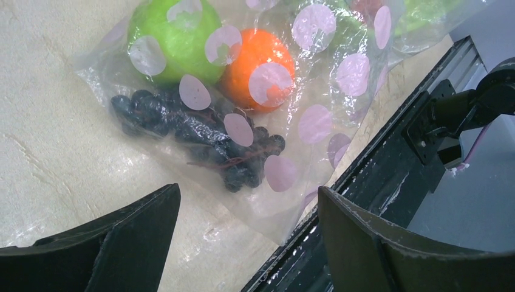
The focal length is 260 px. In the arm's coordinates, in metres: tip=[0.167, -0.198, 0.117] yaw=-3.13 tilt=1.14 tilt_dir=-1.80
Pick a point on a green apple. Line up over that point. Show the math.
Green apple: pixel (172, 39)
Spot straight below the gripper: (197, 198)
Offset right in the picture ≈ -0.045 m
Offset up in the picture ≈ 0.101 m
Picture right, in the arm's axes = (cos(yaw), sin(yaw)) = (cos(-3.13), sin(-3.13)) = (-1.000, -0.012)
Picture up, in the arm's axes = (-sin(yaw), cos(yaw)) = (0.012, -1.000)
Move = offset right × picture right + offset up × picture up = -0.045 × (-1.000, -0.012) + 0.101 × (0.012, -1.000) = (0.046, -0.100) m
Goal = tip + move = (0.167, -0.198) + (0.046, -0.100) = (0.213, -0.298) m
Distance to move = √(0.046² + (-0.100)²) = 0.110 m
Lined up before moving (within 0.02 m)? 0.110 ≥ 0.02, so no
